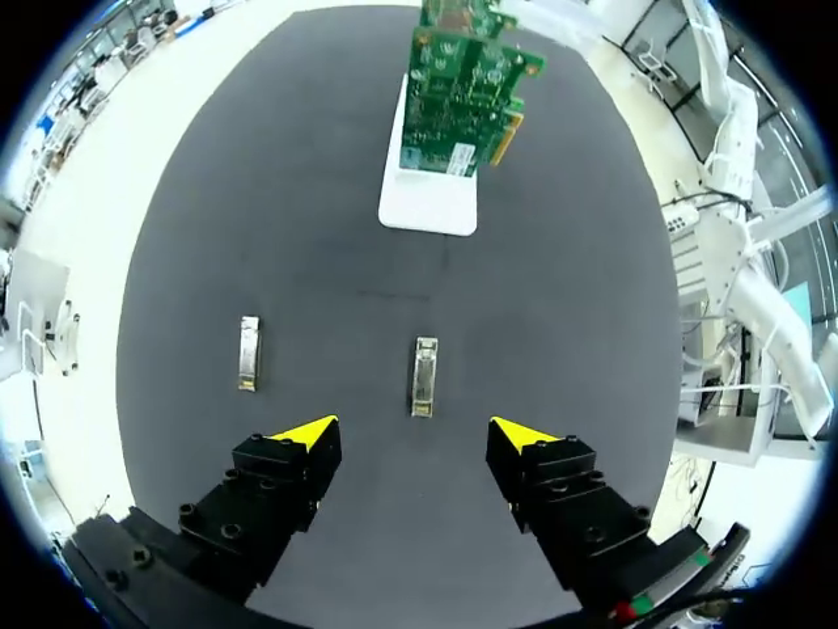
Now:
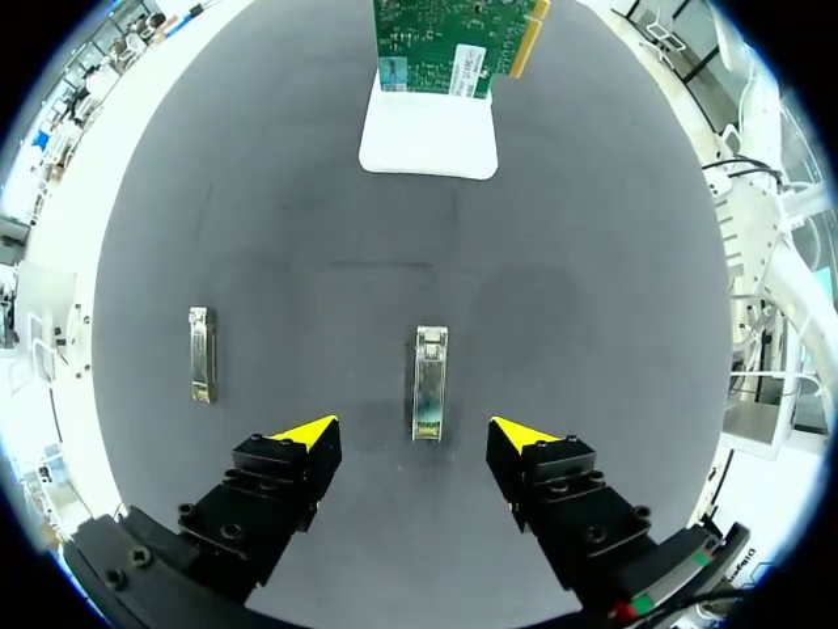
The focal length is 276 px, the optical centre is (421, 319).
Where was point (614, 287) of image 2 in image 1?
[561, 313]
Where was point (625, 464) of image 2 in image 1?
hidden
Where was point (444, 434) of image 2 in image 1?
[435, 413]
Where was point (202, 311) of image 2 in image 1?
[253, 320]
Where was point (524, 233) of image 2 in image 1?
[493, 275]
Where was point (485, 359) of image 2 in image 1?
[462, 362]
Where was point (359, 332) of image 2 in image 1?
[377, 340]
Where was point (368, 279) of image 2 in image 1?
[384, 304]
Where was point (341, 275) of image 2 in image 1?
[365, 301]
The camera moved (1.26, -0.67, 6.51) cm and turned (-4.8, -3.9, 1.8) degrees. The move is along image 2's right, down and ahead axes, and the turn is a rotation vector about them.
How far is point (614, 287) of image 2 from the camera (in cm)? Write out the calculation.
Same point in image 1: (561, 313)
Lens distortion: too large to triangulate
Estimated depth ~ 14.4 cm
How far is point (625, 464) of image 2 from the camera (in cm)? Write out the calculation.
Same point in image 1: hidden, so can't triangulate
Estimated depth ~ 13.7 cm
